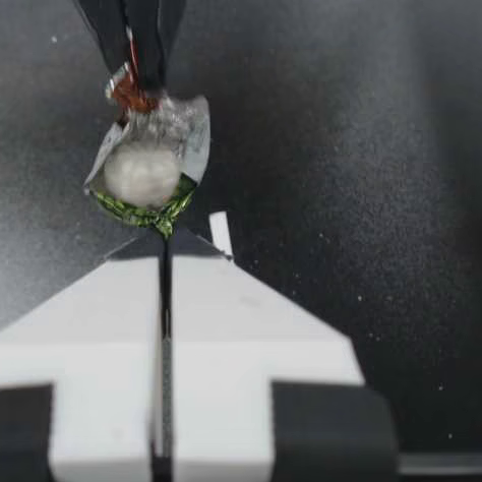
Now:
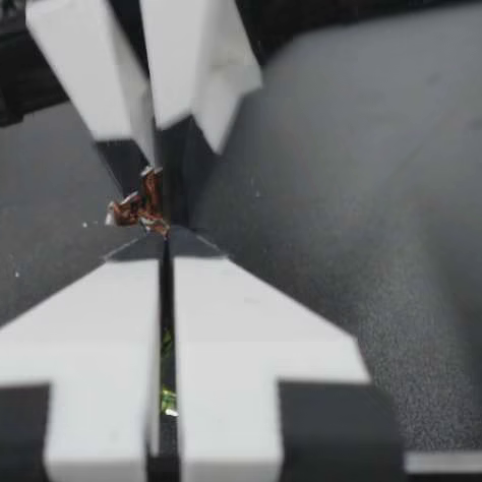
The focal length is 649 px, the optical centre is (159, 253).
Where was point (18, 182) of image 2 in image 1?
out of view
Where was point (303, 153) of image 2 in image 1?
out of view
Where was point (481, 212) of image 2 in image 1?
out of view
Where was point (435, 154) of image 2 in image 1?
out of view
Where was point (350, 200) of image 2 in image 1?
out of view
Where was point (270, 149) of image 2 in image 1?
out of view
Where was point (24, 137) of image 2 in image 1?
out of view
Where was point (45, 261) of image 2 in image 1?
[17, 82]
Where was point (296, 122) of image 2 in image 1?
out of view
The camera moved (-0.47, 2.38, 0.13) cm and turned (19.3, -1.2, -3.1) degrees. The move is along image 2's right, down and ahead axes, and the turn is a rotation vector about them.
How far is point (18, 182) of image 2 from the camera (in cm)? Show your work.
Same point in image 1: out of view, so can't triangulate
Depth ~ 48.8 cm
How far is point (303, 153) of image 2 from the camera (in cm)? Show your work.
Same point in image 1: out of view, so can't triangulate
Depth ~ 46.0 cm
